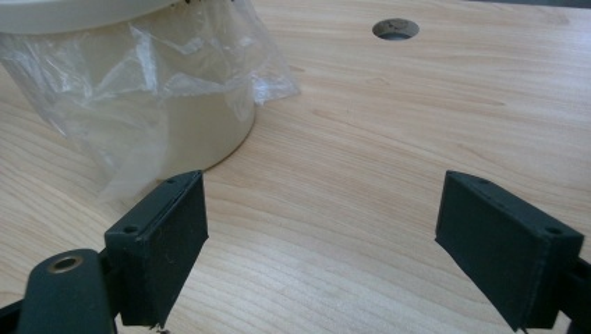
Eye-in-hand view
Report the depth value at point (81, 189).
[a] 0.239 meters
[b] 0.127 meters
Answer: [a] 0.239 meters
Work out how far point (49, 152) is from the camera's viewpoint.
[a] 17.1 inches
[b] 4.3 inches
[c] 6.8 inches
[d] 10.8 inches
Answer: [d] 10.8 inches
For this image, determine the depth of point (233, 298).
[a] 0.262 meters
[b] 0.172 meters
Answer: [b] 0.172 meters
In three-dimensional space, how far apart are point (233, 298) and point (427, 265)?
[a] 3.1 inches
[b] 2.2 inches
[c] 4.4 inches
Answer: [c] 4.4 inches
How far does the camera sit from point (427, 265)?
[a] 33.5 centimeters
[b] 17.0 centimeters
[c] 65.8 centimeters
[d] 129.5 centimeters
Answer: [b] 17.0 centimeters
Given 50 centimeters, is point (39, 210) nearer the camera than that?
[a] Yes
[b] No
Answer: [a] Yes
